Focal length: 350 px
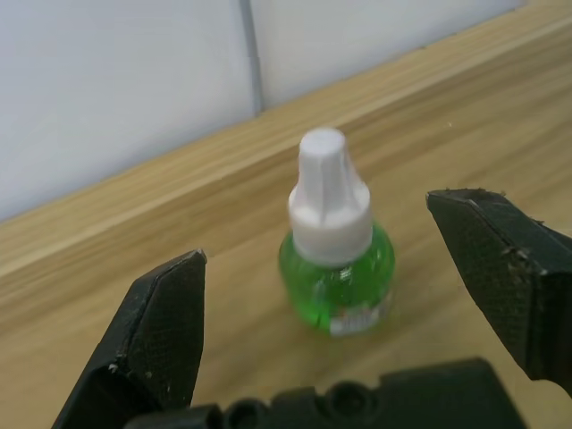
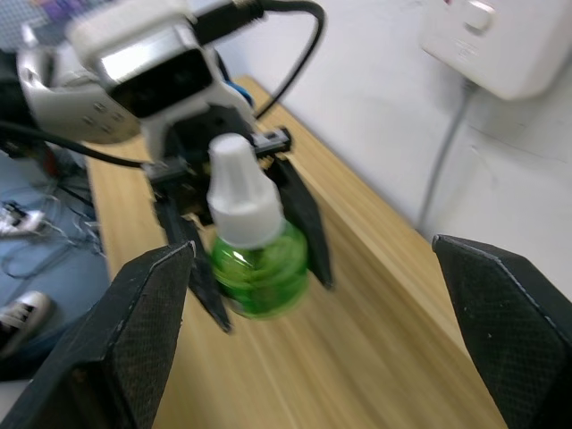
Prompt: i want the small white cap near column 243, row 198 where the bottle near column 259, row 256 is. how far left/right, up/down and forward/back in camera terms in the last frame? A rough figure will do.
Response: Right by 1 cm, down by 2 cm, forward by 1 cm.

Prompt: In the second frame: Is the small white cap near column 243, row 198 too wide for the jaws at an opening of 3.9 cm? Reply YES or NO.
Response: NO.

